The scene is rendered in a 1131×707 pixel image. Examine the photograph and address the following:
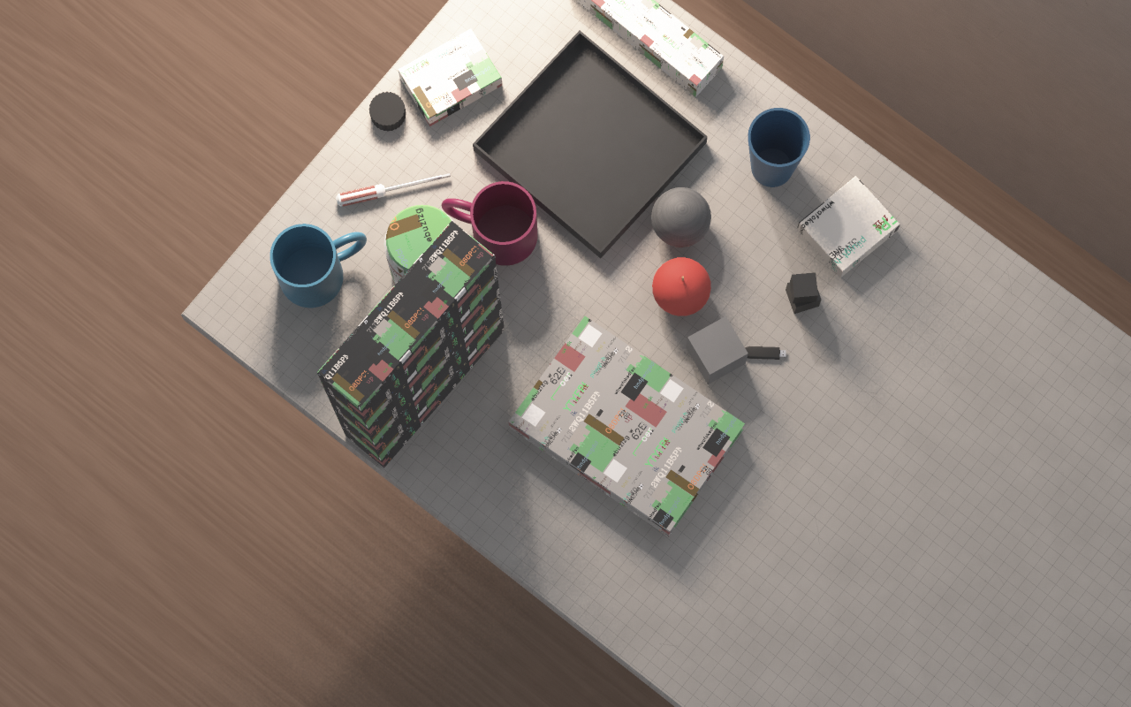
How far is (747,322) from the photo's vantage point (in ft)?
9.26

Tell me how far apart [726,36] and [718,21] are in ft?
0.08

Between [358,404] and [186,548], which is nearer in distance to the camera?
[358,404]

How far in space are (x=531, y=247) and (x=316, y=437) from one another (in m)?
0.71

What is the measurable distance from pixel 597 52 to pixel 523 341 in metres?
0.35

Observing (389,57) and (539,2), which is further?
(389,57)

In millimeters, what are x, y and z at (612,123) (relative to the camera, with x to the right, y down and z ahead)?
(54, -261, 2876)

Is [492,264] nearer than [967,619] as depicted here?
Yes

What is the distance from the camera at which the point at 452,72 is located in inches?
112.86

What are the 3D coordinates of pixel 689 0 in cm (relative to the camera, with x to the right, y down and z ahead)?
(17.5, -49.7, 357.0)

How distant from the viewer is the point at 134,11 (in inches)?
140.66

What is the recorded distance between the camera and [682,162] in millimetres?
2843

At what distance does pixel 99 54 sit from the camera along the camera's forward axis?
3558mm

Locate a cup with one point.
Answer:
(777,145)

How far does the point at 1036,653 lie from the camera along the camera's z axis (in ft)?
8.96

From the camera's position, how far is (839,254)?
9.227 ft

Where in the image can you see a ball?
(681, 216)

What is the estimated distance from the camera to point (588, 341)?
278.6 centimetres

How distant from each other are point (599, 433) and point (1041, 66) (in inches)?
29.96
